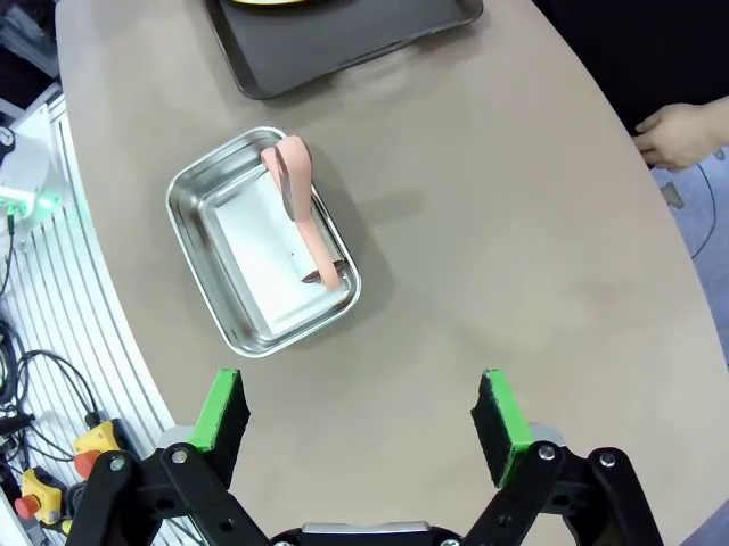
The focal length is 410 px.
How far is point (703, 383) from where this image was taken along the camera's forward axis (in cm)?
36.4

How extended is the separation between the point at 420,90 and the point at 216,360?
34.5cm

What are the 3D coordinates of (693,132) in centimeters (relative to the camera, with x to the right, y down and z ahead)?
(37.2, -16.9, 34.1)

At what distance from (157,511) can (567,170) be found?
43.8cm

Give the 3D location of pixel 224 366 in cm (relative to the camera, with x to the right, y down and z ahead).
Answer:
(-13.9, 8.5, 38.4)

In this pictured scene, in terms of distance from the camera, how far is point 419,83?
398 millimetres

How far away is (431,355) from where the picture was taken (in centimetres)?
37.9

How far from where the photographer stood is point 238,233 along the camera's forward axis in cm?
39.2

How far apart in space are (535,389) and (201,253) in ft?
1.140

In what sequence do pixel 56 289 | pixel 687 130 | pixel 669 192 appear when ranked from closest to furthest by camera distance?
1. pixel 687 130
2. pixel 56 289
3. pixel 669 192

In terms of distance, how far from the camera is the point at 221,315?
13.37 inches

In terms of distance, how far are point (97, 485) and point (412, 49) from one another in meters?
0.460

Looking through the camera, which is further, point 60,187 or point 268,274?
point 60,187

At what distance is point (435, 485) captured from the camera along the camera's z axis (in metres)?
0.370

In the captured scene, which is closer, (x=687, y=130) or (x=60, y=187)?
(x=687, y=130)

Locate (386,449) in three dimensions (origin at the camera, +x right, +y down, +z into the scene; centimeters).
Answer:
(1.9, 16.3, 37.4)

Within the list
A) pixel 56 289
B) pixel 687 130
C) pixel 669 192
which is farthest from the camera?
pixel 669 192

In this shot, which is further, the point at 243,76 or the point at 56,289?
the point at 56,289

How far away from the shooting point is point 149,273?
0.394 meters

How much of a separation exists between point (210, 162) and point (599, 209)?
1.285 feet

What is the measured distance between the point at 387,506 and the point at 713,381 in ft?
1.367

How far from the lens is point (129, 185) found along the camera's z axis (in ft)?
1.317

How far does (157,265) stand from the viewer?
39.4 centimetres
